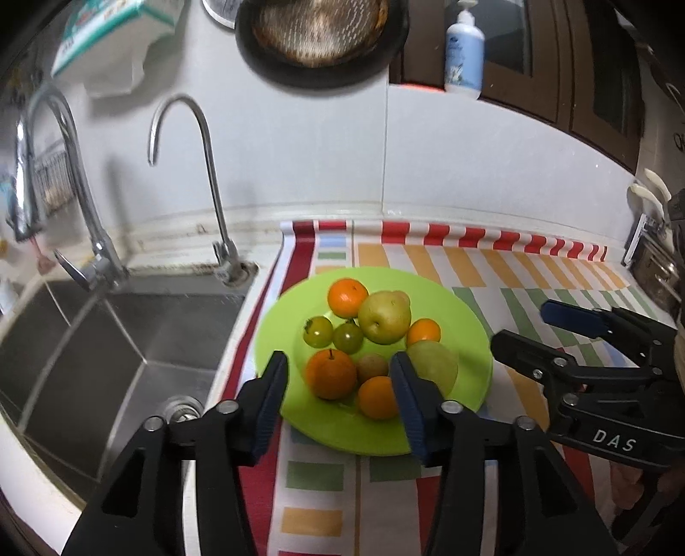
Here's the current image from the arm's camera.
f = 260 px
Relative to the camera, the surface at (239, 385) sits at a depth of 21.0 cm.
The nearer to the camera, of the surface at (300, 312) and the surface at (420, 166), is the surface at (300, 312).
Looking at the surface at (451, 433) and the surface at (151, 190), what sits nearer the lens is the surface at (451, 433).
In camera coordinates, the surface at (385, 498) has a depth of 13.9 cm.
